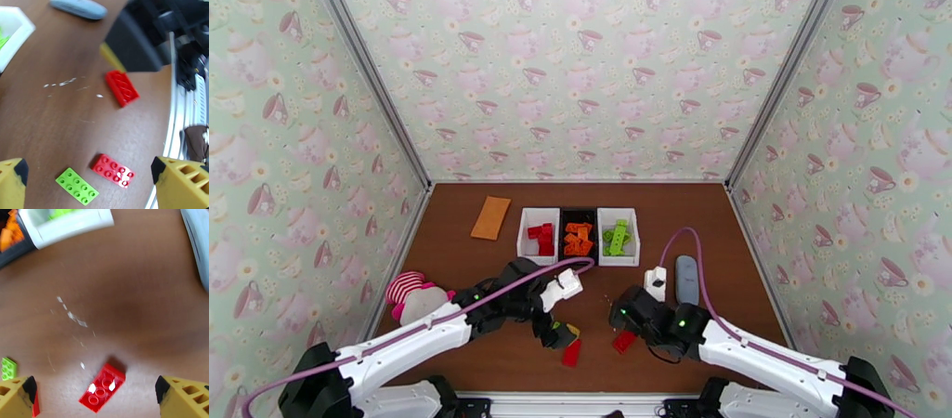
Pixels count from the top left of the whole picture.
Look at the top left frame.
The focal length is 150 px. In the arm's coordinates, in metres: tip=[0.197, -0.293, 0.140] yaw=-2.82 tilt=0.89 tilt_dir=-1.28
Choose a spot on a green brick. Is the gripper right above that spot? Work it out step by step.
Green brick: at (77, 186)
Going straight down, the gripper lands at: (83, 164)
Error right in the picture: about -0.010 m
Error up in the picture: about -0.036 m
Picture right, in the arm's axes = (cos(yaw), sin(yaw)) = (cos(-2.82), sin(-2.82)) = (-0.949, -0.316)
Picture up, in the arm's axes = (-sin(yaw), cos(yaw)) = (0.316, -0.949)
Move = error right * picture right + error up * picture up = -0.010 * (-0.949, -0.316) + (-0.036) * (0.316, -0.949) = (-0.002, 0.037) m
Goal = tip + move = (0.197, -0.293) + (-0.002, 0.037) = (0.195, -0.256) m
Length of the move = sqrt((-0.002)^2 + 0.037^2) = 0.037 m
Lined up (within 0.02 m)? 0.037 >= 0.02, so no
